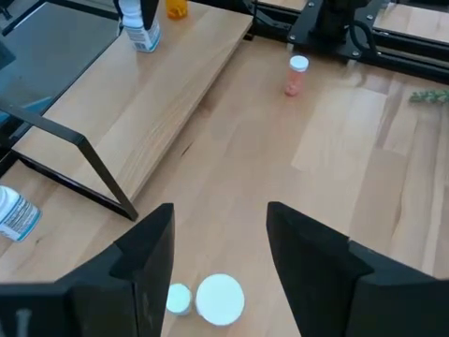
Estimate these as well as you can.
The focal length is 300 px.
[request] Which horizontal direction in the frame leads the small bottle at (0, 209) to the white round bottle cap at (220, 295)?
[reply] Right
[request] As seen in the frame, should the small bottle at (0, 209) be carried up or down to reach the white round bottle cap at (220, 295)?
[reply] Down
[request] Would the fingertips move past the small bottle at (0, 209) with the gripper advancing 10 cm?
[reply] No
